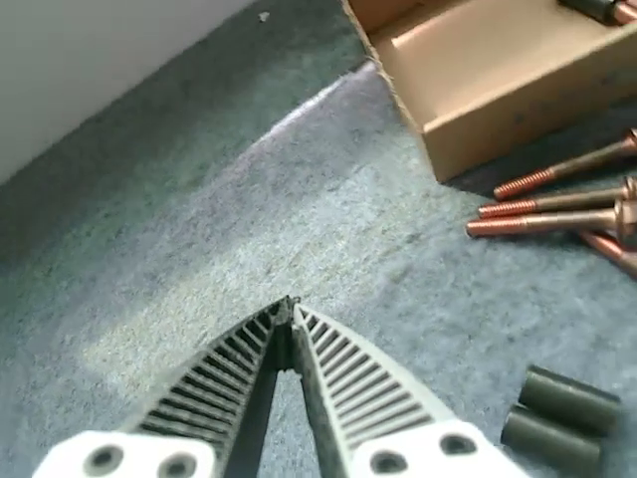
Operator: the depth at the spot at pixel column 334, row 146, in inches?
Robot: 11.9in
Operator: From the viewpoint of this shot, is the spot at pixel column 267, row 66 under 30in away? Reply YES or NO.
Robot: YES
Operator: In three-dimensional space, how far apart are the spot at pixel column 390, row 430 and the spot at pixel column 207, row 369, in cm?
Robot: 4.1cm
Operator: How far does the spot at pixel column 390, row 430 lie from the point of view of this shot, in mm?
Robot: 82mm
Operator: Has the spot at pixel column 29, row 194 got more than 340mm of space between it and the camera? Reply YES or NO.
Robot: YES
